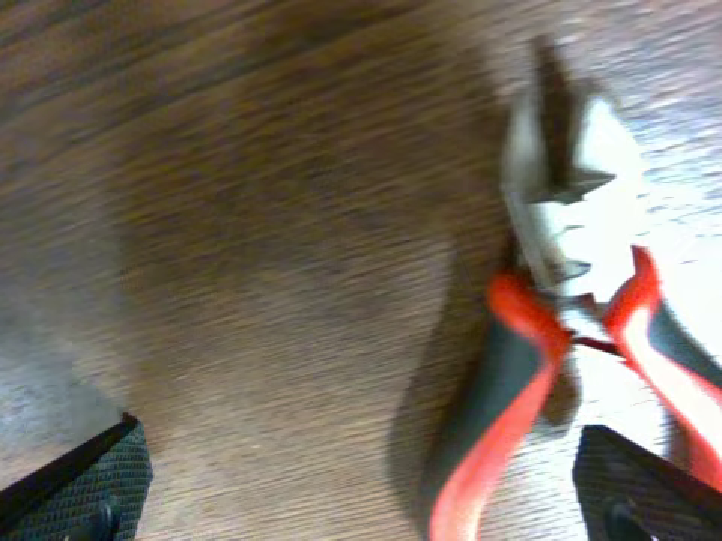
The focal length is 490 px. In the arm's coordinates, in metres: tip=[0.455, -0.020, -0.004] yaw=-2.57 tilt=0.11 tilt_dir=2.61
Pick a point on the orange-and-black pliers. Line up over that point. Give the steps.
Orange-and-black pliers: at (587, 272)
Going straight down, the gripper lands at: (354, 429)
Gap right in the picture ≈ 0.032 m
Gap up in the picture ≈ 0.044 m
Picture right, in the arm's axes = (cos(yaw), sin(yaw)) = (cos(-2.57), sin(-2.57)) = (-0.841, -0.541)
Picture up, in the arm's axes = (-sin(yaw), cos(yaw)) = (0.541, -0.841)
Move = gap right × picture right + gap up × picture up = 0.032 × (-0.841, -0.541) + 0.044 × (0.541, -0.841) = (-0.003, -0.054) m
Target = tip + move = (0.455, -0.020) + (-0.003, -0.054) = (0.452, -0.074) m
Length of the move = √((-0.003)² + (-0.054)²) = 0.054 m
Lined up to begin with (within 0.02 m)? 0.054 ≥ 0.02, so no
